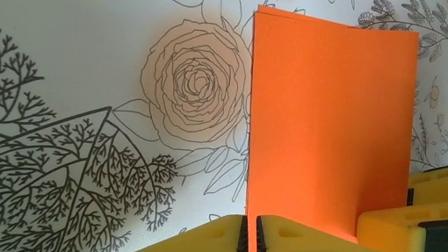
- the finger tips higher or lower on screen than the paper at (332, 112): lower
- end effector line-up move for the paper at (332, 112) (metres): right: 0.034, then up: 0.006
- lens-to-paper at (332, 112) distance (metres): 0.143
